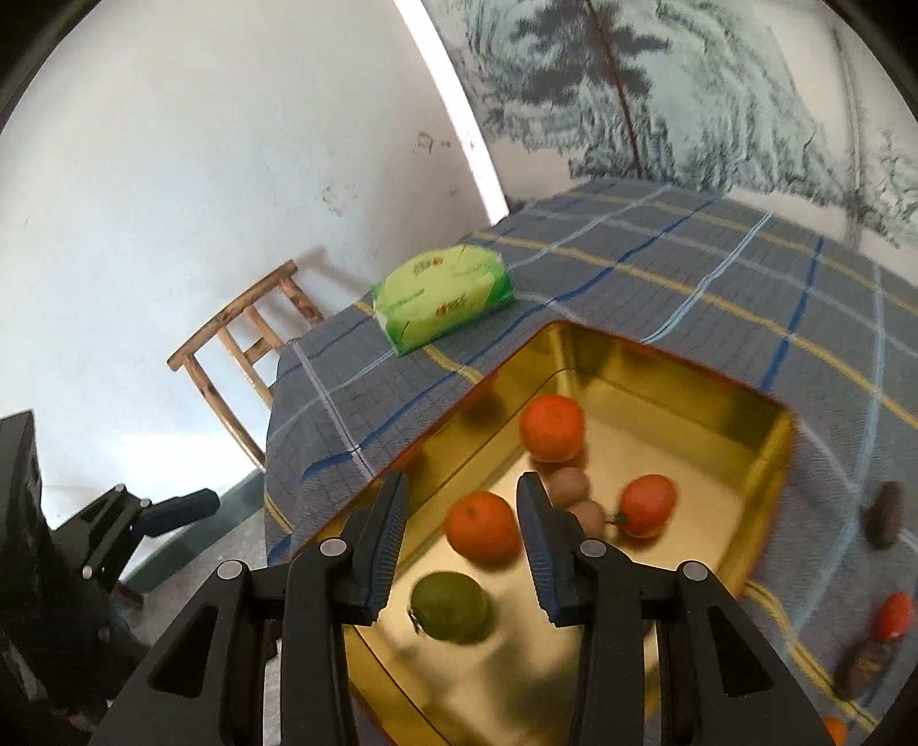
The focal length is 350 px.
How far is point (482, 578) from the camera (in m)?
0.176
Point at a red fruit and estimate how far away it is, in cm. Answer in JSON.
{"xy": [648, 501], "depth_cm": 14.7}
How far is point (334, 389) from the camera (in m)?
0.340
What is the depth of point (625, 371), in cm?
21.6
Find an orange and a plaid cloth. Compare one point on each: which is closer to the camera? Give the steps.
Orange: pixel (552, 428), depth ≈ 19.4 cm
Plaid cloth: pixel (734, 288), depth ≈ 26.4 cm
Compare the depths: 19.4 < 26.4
Closer to the camera: orange
